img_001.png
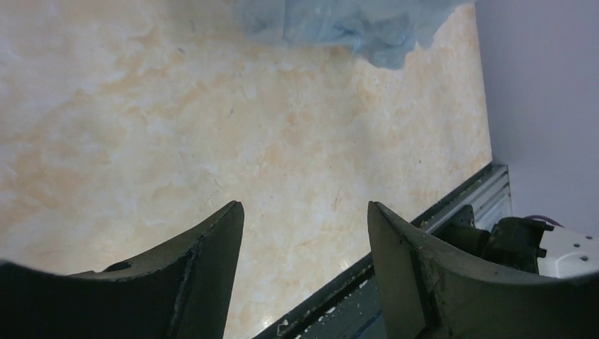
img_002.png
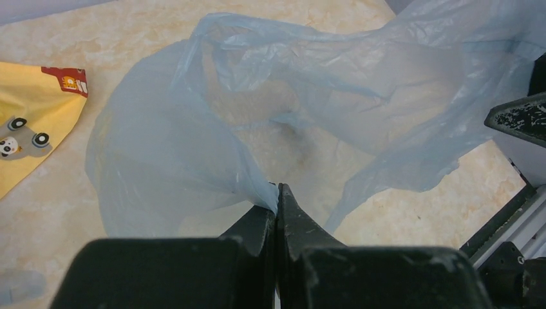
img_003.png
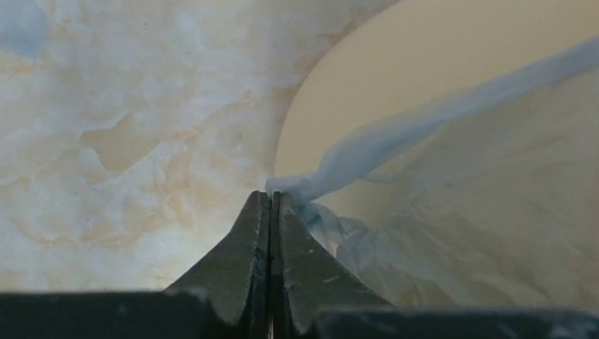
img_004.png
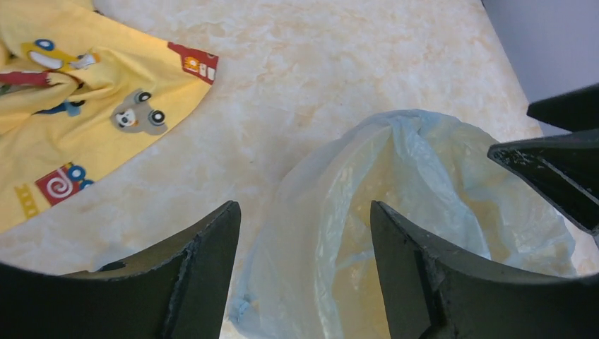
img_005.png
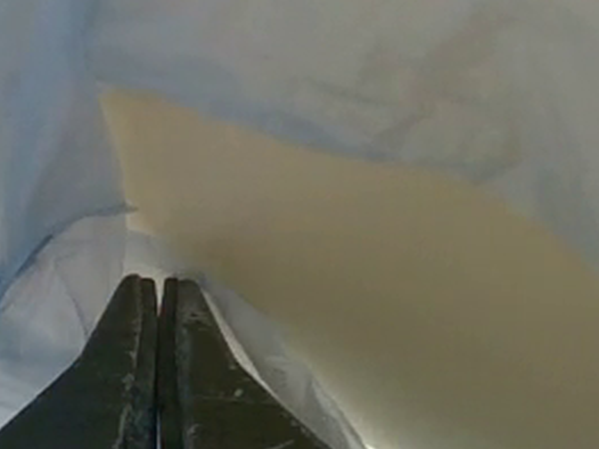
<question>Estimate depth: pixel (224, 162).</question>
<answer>172 millimetres</answer>
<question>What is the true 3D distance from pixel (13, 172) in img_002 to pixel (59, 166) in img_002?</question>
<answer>52 millimetres</answer>
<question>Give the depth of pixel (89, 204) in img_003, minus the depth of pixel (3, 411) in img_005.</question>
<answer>96 millimetres</answer>
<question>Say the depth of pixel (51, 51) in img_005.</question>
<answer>165 millimetres</answer>
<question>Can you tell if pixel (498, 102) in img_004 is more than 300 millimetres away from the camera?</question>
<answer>yes</answer>
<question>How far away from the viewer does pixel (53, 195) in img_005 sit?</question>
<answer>168 millimetres</answer>
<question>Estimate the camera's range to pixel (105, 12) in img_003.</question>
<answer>270 millimetres</answer>
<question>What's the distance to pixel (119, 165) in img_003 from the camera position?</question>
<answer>280 millimetres</answer>
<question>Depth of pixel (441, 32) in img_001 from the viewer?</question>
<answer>541 millimetres</answer>
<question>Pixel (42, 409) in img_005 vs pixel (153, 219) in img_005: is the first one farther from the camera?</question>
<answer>no</answer>
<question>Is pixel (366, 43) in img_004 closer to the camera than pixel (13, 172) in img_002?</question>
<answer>no</answer>
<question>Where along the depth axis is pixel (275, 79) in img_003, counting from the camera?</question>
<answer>305 millimetres</answer>
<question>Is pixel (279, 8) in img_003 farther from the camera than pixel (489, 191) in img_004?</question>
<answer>yes</answer>
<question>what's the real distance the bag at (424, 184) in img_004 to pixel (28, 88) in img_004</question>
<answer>438 millimetres</answer>
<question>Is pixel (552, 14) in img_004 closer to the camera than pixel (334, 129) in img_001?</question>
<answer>no</answer>
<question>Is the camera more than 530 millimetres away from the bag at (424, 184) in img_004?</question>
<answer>no</answer>
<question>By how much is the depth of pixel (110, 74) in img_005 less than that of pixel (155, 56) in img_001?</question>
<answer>87 millimetres</answer>
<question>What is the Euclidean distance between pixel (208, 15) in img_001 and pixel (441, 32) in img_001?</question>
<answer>434 millimetres</answer>
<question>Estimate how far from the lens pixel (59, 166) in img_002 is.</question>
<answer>392 millimetres</answer>
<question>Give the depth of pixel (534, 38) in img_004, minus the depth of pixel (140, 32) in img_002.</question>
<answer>207 millimetres</answer>
